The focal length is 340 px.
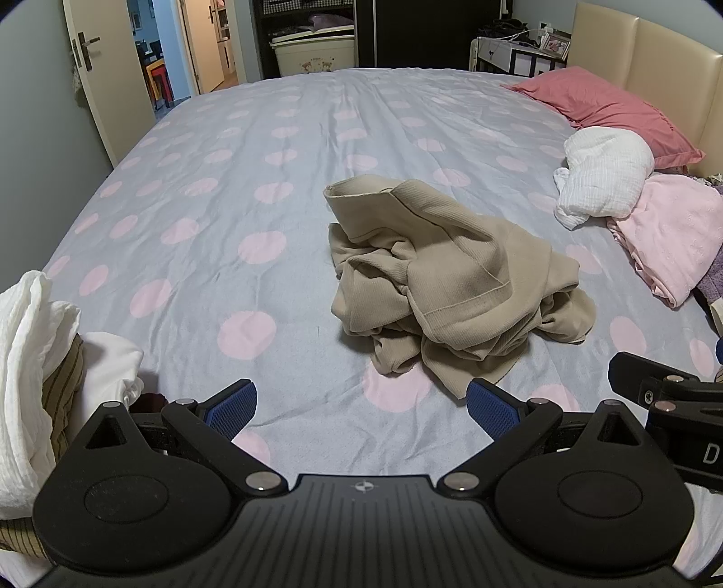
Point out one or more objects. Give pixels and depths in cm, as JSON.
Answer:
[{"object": "beige garment", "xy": [457, 290], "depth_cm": 27.4}, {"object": "bed", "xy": [271, 190], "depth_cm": 53.9}]

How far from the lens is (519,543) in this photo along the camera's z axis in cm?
3.9

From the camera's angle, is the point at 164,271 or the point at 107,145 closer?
the point at 164,271

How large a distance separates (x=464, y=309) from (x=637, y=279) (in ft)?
1.189

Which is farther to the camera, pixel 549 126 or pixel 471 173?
pixel 549 126

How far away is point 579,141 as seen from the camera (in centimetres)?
51.0

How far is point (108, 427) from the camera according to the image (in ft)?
0.225

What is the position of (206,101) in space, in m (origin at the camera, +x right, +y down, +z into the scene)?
(-0.613, -0.785, 1.039)

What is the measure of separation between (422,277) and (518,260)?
0.111m

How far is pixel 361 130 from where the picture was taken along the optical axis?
2.264 feet

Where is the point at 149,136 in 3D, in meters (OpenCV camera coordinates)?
(-0.727, -0.563, 0.870)

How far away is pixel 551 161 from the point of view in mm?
611

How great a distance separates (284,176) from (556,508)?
0.613 meters

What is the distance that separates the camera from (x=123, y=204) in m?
0.579

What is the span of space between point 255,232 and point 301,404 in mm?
275

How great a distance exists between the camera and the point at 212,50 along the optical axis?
2.628 meters

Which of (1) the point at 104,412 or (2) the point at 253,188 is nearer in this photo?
(1) the point at 104,412

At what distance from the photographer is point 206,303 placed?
1.258ft
